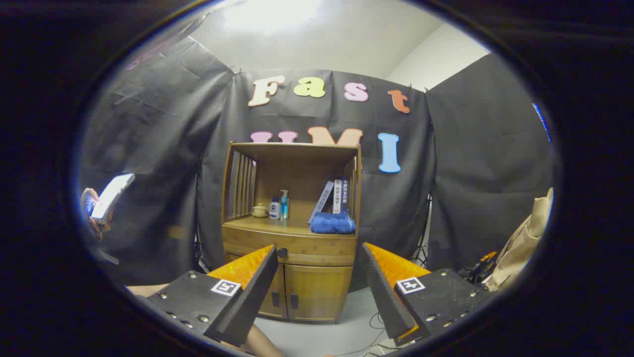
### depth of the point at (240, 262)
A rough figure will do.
101 mm

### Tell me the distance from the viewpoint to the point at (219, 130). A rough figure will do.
889 mm

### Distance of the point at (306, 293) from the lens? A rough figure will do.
550 mm

